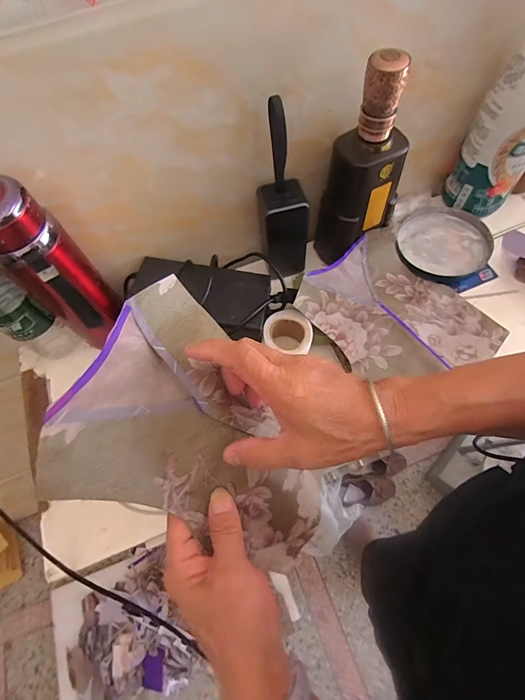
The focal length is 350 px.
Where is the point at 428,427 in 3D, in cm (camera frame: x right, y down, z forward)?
(11.7, 5.5, 24.7)

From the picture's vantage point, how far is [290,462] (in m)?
0.252

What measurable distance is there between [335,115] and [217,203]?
166mm

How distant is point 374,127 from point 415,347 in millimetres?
252

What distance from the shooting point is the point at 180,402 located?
28.4 centimetres

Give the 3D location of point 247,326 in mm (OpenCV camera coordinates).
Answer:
(-18, -28, 418)

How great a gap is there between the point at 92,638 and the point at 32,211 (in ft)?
3.836

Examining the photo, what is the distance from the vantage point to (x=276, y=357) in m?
0.271

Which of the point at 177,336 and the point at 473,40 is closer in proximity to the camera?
the point at 177,336

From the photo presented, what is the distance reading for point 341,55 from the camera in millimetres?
343

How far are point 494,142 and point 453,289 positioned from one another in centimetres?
18.0

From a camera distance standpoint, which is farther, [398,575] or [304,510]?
[398,575]

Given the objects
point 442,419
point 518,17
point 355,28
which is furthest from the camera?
point 518,17

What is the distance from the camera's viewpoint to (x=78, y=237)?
405mm

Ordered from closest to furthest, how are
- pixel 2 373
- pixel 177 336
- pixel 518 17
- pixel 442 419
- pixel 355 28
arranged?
1. pixel 442 419
2. pixel 177 336
3. pixel 355 28
4. pixel 518 17
5. pixel 2 373

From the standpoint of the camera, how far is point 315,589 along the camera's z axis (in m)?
1.056

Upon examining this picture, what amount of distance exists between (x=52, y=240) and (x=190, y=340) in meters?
0.180

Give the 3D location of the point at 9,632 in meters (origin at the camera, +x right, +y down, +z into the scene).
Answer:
(-0.728, 0.814, 1.021)

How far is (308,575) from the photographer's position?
1070mm

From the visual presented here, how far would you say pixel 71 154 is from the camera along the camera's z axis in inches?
12.91

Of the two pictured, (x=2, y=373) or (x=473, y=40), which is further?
(x=2, y=373)

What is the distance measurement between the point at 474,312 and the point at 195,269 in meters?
0.372

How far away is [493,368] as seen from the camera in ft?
0.882
